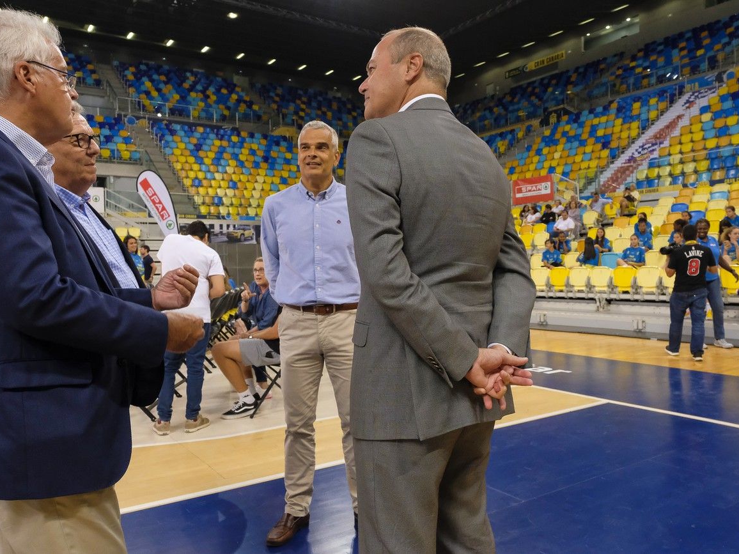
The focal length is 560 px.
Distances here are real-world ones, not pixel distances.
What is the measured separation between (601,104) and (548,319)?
11.1 m

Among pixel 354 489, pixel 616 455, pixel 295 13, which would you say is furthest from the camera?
pixel 295 13

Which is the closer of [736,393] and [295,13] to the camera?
[736,393]

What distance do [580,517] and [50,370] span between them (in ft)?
7.94

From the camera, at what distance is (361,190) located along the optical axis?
1.32 metres

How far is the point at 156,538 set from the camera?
2.46m

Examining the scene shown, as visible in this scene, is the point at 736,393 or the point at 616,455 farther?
the point at 736,393

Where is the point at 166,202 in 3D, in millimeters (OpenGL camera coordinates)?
(-2858, 1053, -7771)

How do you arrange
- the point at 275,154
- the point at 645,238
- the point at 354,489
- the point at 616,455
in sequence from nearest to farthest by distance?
1. the point at 354,489
2. the point at 616,455
3. the point at 645,238
4. the point at 275,154

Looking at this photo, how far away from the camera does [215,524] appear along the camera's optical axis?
2.60 m

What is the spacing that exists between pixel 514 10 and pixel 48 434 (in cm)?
1729

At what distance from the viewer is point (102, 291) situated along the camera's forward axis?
46.3 inches

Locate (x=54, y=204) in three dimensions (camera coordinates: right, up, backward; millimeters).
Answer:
(-641, 148, -1119)

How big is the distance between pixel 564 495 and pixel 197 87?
2043 centimetres

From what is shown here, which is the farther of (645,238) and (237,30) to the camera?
(237,30)

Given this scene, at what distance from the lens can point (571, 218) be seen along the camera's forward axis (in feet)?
40.8

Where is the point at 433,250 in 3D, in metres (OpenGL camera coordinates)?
(0.16, 0.07, -1.35)

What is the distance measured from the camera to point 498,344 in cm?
140

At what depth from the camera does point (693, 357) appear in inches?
255

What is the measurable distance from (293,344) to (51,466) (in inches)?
61.5

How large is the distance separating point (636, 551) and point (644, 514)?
371 mm

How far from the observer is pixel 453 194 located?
134cm

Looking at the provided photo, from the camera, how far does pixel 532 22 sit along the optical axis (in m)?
16.9
